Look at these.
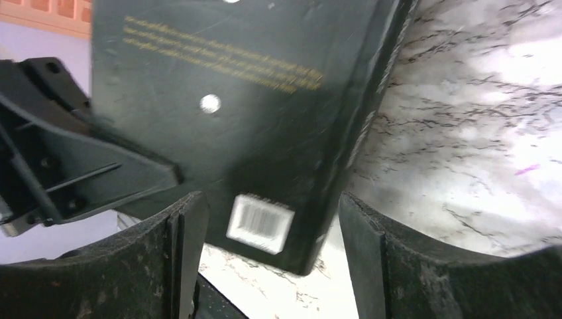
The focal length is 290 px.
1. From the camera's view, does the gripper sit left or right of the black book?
right
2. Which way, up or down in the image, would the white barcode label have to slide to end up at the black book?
up
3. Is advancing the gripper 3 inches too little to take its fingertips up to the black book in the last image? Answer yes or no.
no
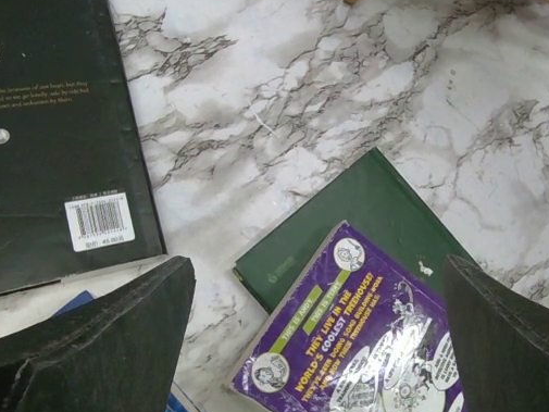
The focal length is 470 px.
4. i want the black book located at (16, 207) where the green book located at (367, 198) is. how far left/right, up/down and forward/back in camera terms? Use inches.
right: 8.4 / up: 0.3 / forward: 3.5
